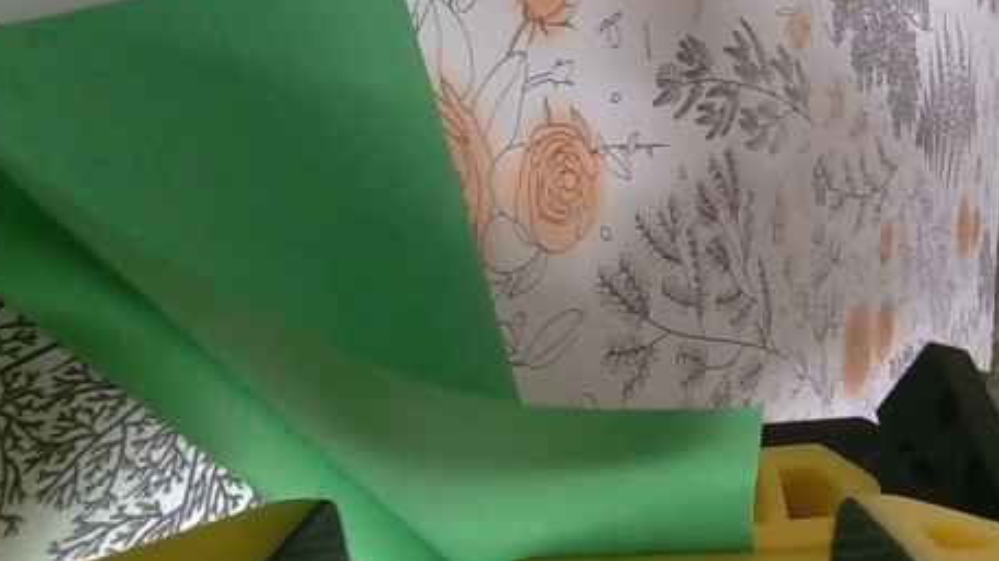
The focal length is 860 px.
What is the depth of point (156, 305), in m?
0.099
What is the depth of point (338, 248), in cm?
12.5
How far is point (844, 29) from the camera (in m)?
0.316
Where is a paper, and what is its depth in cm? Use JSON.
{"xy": [193, 202], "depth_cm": 10.6}
